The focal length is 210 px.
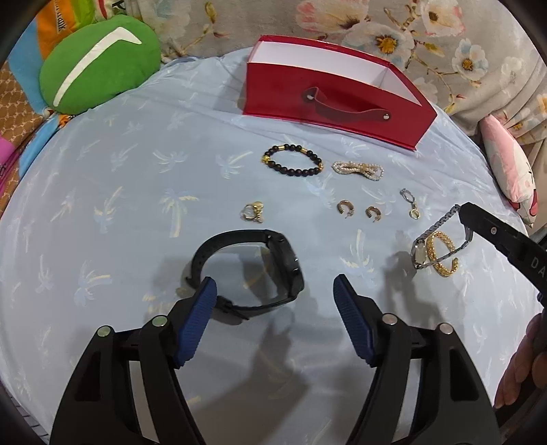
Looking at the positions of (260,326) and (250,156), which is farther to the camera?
(250,156)

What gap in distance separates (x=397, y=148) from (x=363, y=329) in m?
0.35

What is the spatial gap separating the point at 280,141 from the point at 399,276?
0.22 meters

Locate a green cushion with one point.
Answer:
(99, 65)

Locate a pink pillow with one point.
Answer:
[509, 171]

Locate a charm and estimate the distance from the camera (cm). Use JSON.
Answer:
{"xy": [410, 199], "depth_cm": 24.5}

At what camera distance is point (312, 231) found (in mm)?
194

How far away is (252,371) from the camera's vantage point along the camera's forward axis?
0.12 meters

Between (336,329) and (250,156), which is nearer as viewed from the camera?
(336,329)

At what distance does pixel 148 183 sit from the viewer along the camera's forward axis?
0.20 metres

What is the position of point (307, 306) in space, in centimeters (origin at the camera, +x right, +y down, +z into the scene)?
(2.7, 6.6, 15.5)

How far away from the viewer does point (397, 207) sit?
9.08 inches

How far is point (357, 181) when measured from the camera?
0.24 meters

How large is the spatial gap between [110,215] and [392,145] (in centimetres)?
42.7

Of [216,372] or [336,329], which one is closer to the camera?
[216,372]

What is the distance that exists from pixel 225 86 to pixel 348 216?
34.9 cm

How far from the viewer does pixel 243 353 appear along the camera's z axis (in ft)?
0.42

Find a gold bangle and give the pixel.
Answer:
[441,253]

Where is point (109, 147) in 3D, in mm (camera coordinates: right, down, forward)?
(-245, -112, 230)

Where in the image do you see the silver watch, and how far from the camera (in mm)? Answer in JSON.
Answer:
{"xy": [421, 250], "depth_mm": 186}

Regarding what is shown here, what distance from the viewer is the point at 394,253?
192 millimetres

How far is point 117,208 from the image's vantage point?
17.8cm

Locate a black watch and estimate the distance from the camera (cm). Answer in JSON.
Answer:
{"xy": [284, 260], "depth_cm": 13.3}
